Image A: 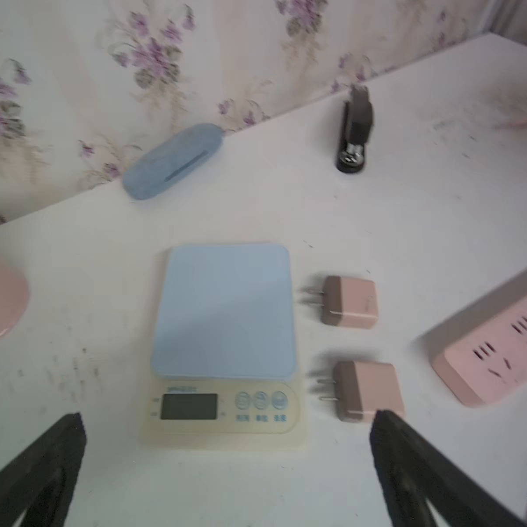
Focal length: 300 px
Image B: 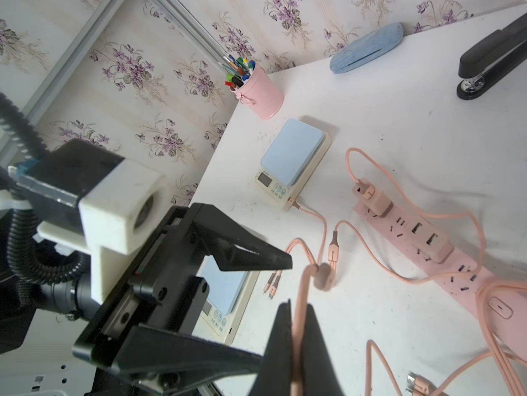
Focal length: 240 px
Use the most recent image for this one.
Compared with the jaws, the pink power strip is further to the right in the image.
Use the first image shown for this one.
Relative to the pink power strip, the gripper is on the left.
